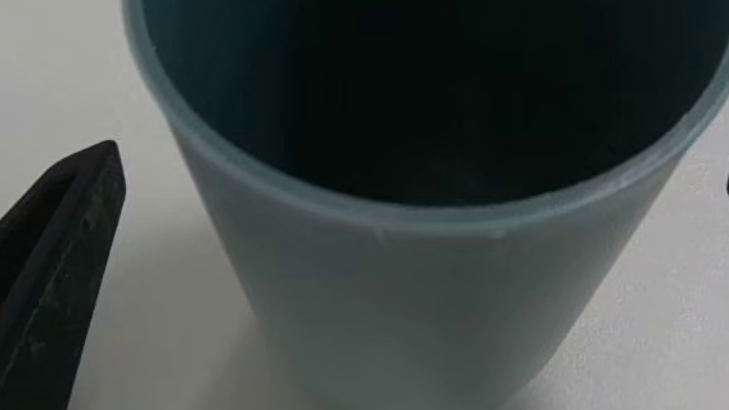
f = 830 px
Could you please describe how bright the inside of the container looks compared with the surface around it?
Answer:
The inside is in deep shadow and looks nearly black, while the surface around it is much lighter.
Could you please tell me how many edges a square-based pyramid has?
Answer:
Eight edges
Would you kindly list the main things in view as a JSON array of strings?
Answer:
["blue-grey cup", "black gripper finger", "whitish surface"]
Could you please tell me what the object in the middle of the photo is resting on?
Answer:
It is resting on a plain, whitish surface.
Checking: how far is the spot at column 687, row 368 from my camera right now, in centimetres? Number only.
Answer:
18.2
